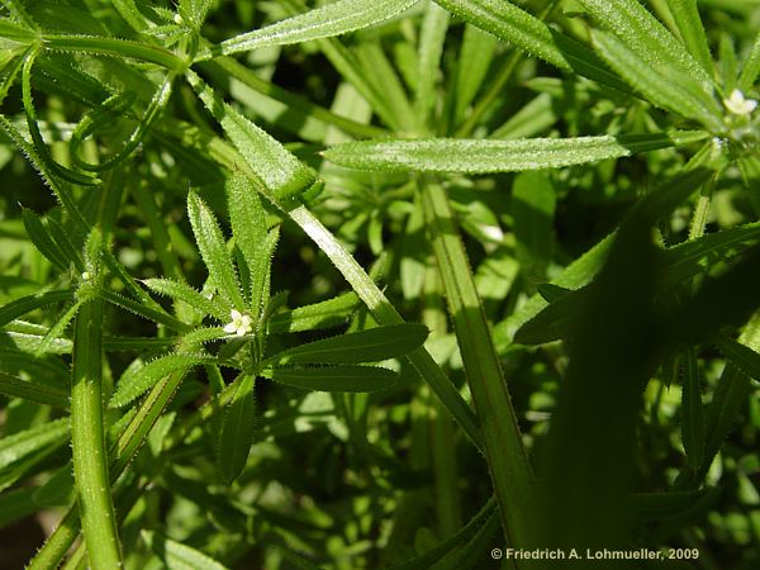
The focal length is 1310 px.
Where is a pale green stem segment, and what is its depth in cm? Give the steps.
Location: (481, 370)
Edges: (431, 180), (530, 545)
Apparent span = √((530 - 431)² + (545 - 180)²) = 378 px
Physical span ≈ 3.7 cm
Depth = focal length · physical span / apparent span = 1310 · 3.7 / 378 = 12.8 cm
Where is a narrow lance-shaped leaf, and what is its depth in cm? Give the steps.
Location: (499, 151)
Edges: (328, 158), (704, 136)
Apparent span = √((704 - 328)² + (158 - 136)²) = 377 px
Physical span ≈ 3.5 cm
Depth = focal length · physical span / apparent span = 1310 · 3.5 / 377 = 12.2 cm
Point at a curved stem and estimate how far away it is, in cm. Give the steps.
Location: (115, 48)
Edges: (42, 37), (186, 63)
Apparent span = √((186 - 42)² + (63 - 37)²) = 146 px
Physical span ≈ 1.3 cm
Depth = focal length · physical span / apparent span = 1310 · 1.3 / 146 = 11.7 cm
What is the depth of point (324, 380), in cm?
12.1
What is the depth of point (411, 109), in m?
0.167
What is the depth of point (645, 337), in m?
0.085
